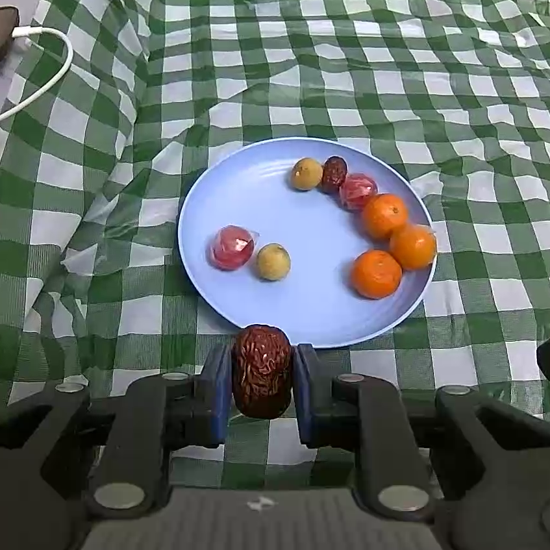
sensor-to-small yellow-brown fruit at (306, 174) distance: 0.405 m
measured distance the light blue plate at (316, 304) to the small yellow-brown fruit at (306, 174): 0.116 m
